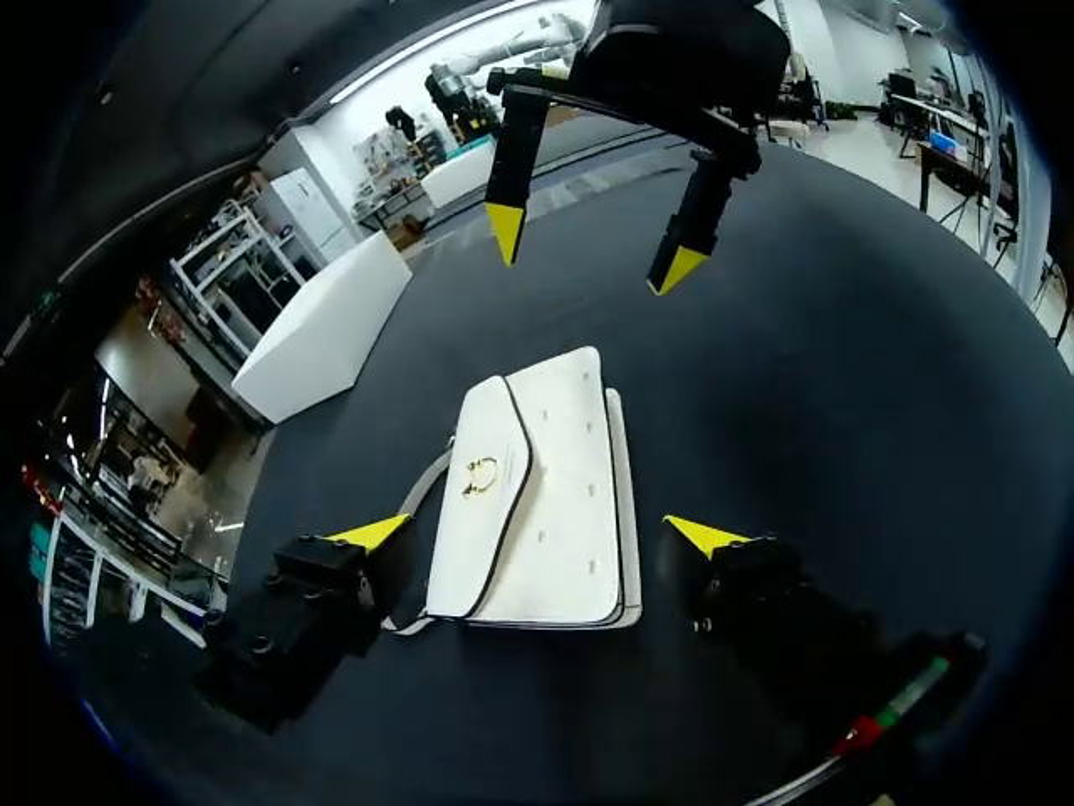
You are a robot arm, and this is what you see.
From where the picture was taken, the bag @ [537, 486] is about 0.22 m away.
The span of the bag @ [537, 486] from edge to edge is 0.14 m.
